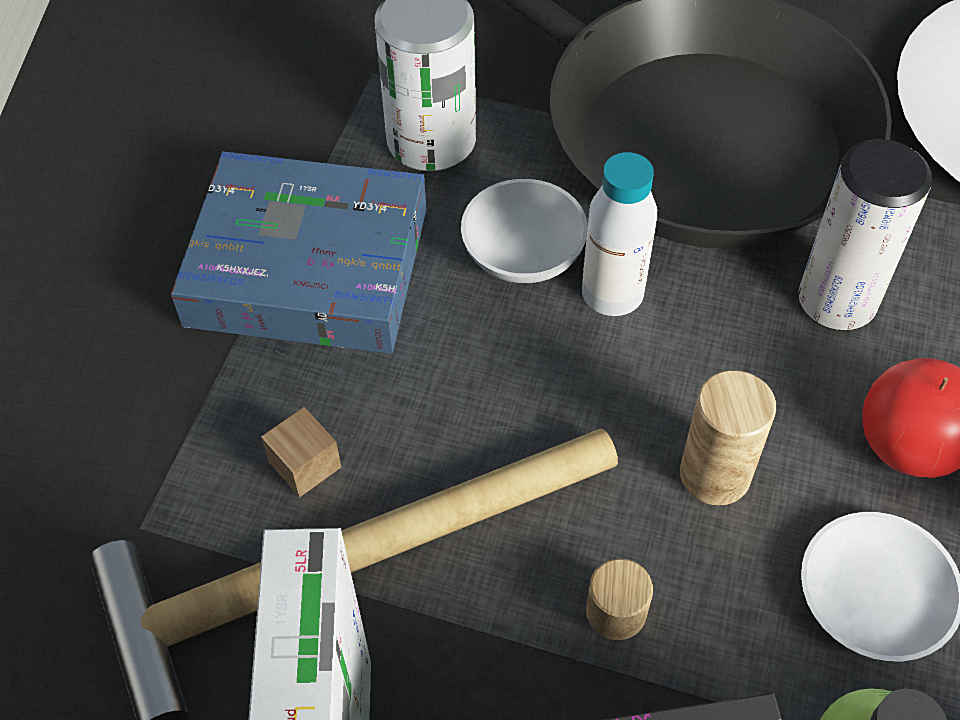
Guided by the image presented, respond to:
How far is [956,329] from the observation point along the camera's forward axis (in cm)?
84.8

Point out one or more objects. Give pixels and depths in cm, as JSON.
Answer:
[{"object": "cylinder", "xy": [619, 599], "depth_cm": 70.6}, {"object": "bottle", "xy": [620, 236], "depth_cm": 78.6}]

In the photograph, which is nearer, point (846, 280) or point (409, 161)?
point (846, 280)

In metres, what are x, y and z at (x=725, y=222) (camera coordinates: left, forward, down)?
(-0.172, 0.895, -0.097)

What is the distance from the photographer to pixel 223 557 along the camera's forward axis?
2.503ft

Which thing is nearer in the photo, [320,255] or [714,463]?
[714,463]

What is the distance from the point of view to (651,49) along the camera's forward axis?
98.0cm

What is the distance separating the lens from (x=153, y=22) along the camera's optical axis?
3.345 feet

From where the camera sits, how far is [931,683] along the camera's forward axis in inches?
28.18

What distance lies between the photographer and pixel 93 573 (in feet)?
2.43

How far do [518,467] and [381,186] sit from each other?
0.23 m

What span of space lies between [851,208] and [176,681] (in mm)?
473

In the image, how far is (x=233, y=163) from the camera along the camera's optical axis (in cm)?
88.3

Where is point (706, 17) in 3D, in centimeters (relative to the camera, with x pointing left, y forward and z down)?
(-17.3, 97.5, -26.2)

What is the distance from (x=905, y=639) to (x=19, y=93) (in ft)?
2.43

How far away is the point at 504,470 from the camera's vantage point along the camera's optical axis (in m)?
0.77

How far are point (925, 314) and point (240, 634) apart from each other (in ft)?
1.61
